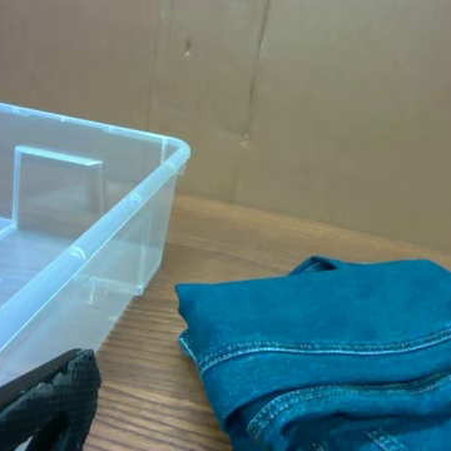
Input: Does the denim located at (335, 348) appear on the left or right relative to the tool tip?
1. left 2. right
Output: 2.
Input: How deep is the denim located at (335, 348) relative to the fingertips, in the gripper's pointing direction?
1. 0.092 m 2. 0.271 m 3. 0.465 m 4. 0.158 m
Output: 4.
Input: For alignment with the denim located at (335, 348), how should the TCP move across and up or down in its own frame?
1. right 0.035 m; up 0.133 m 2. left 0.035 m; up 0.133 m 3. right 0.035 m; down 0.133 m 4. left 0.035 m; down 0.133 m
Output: 3.
